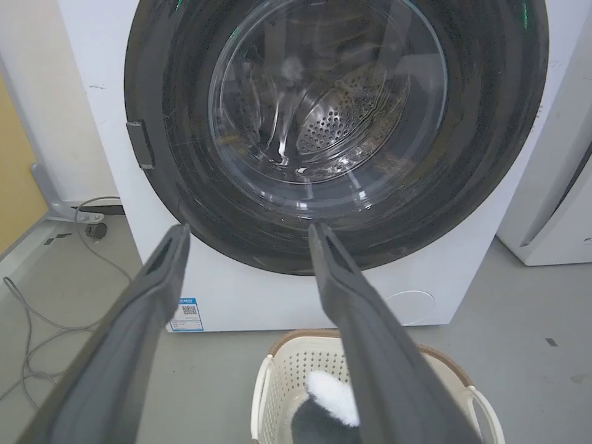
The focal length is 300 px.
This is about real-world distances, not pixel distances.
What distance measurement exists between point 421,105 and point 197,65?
0.981 ft

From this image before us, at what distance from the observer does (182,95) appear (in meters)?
0.350

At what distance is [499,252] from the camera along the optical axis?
917 millimetres

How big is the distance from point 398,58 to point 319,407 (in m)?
0.492

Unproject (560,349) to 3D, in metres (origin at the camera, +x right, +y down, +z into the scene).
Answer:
(0.547, 0.266, 0.671)

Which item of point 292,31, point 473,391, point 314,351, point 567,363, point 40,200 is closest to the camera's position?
point 292,31

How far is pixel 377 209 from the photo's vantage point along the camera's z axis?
0.467 metres

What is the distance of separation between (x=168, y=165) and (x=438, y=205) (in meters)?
0.378

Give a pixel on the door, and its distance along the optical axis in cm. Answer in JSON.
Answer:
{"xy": [209, 203], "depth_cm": 42.6}

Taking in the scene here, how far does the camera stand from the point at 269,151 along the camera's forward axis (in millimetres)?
461

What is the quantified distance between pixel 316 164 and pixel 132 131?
271 mm

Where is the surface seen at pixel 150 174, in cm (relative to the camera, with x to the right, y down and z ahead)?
(-19.6, -6.3, 37.9)

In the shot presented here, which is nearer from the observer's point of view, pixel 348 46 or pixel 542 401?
pixel 348 46

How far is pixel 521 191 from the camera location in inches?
33.32

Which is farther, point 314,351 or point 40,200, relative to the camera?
point 40,200

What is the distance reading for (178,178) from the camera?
39.3 cm

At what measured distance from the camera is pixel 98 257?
867 millimetres

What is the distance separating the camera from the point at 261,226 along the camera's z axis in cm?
46.0
